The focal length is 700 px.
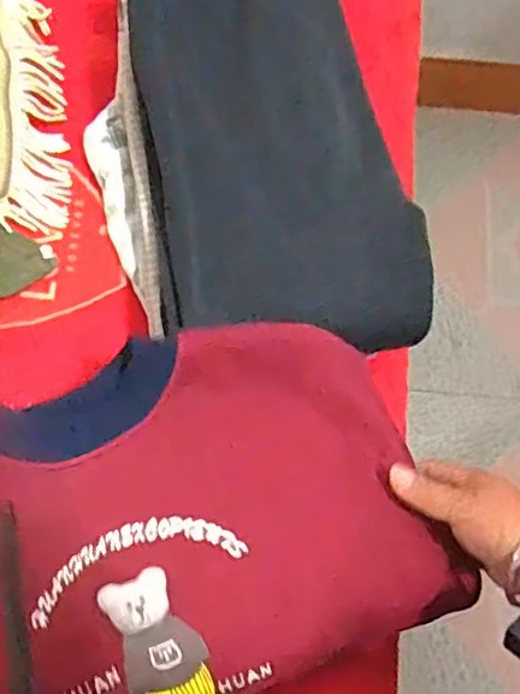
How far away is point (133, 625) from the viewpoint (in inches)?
16.54

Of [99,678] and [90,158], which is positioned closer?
[99,678]

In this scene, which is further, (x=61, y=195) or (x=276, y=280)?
(x=61, y=195)

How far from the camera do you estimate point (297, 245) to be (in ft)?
1.756

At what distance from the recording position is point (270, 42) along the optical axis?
59.4 centimetres

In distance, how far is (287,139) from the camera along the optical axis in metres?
0.577

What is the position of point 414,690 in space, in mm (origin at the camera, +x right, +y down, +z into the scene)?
(243, 538, 1061)

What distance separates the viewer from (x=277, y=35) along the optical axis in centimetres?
59.6

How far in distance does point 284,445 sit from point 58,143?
1.180ft

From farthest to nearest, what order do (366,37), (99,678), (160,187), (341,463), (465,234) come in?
(465,234), (366,37), (160,187), (341,463), (99,678)

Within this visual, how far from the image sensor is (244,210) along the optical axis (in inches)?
21.39

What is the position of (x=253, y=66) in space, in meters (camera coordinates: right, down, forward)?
(-0.008, -0.214, 0.587)

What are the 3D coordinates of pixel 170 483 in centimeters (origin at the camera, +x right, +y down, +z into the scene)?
(-6.1, 9.2, 46.1)

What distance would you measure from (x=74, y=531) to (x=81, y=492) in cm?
2.7

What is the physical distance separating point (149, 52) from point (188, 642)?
432 mm

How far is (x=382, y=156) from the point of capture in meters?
0.588

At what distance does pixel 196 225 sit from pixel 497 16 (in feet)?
4.745

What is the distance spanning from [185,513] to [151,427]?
2.48 inches

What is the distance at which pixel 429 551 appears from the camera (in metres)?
0.486

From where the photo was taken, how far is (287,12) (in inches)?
23.65

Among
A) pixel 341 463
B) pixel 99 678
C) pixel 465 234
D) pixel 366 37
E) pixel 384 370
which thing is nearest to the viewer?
pixel 99 678

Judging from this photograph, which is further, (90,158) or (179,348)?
(90,158)

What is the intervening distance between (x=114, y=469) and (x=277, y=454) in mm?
110
